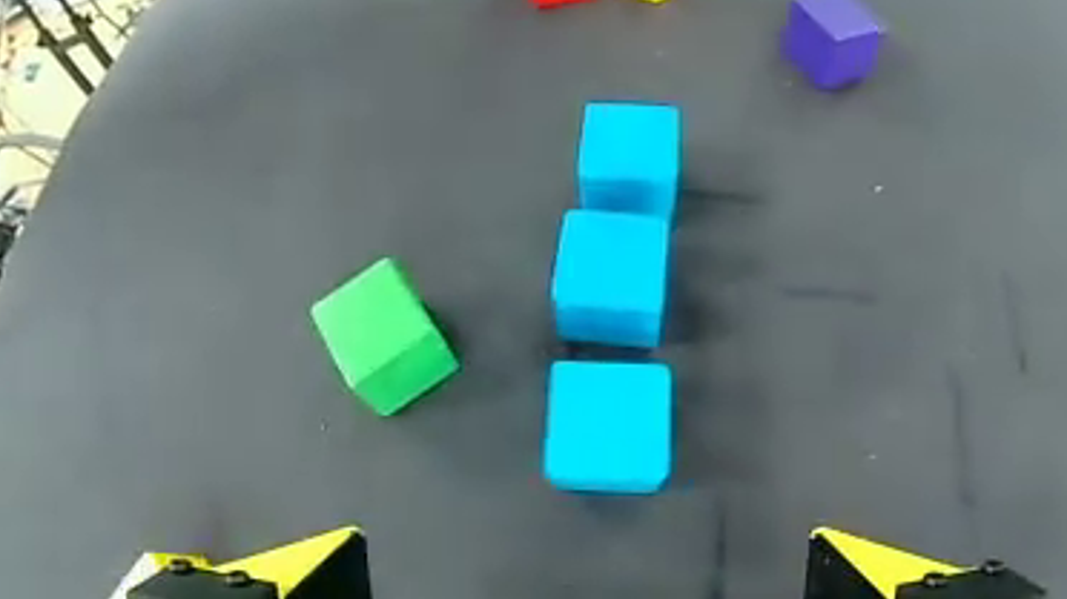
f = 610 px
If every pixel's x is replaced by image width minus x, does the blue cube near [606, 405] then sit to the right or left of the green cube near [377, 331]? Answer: left
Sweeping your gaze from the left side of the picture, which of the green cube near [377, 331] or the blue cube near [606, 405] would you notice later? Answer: the blue cube
